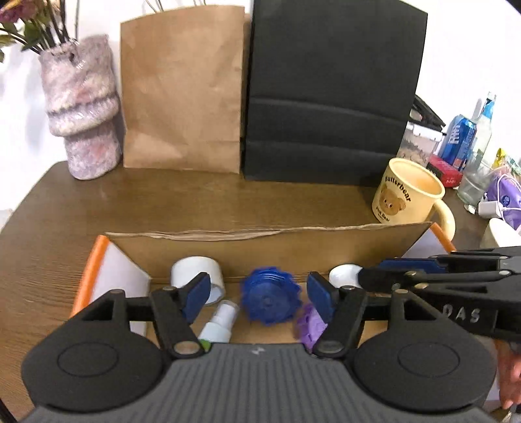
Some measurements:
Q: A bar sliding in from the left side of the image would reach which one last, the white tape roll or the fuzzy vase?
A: the white tape roll
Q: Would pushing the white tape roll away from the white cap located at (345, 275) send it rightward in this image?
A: no
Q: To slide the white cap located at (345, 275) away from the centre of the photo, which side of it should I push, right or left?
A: left
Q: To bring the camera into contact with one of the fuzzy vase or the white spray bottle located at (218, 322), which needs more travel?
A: the fuzzy vase
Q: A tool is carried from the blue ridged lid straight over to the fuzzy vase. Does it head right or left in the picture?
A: left
